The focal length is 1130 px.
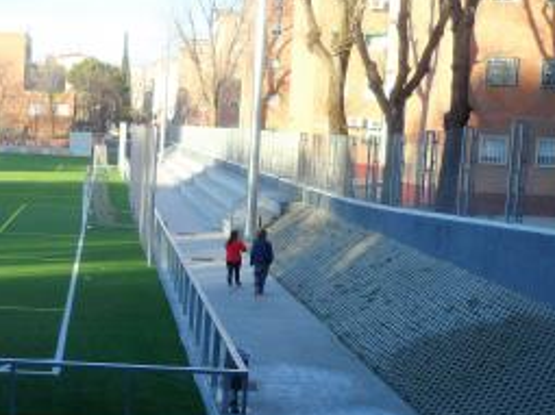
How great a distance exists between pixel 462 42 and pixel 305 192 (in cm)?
662

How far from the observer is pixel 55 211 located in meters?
38.0

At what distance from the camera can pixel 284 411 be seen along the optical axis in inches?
506

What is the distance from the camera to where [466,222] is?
17.4 meters

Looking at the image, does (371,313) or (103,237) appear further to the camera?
(103,237)

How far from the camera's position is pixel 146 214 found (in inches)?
1092

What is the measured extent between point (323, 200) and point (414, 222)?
305 inches

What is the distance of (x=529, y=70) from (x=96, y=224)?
16108 mm

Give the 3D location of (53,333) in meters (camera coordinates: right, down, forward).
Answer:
(-3.37, 1.91, 16.85)

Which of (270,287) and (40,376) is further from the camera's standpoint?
(270,287)

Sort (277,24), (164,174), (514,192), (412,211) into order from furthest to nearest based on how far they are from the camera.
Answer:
(277,24) → (164,174) → (412,211) → (514,192)

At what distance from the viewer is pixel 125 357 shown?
50.9 feet

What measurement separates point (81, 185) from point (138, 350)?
124 ft

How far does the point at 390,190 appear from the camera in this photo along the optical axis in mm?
22937

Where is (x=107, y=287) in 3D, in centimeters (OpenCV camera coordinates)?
(-329, 156, 2179)

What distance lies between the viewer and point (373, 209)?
2321 centimetres

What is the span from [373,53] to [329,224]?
2751 cm

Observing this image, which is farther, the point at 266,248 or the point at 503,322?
the point at 266,248

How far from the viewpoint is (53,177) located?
2338 inches

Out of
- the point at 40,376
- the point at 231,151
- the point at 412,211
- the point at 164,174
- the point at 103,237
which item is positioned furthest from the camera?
the point at 164,174

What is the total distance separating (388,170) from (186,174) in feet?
106

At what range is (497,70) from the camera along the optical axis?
3999 centimetres

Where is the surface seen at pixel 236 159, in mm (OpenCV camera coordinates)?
(-1626, -1871, 44432)
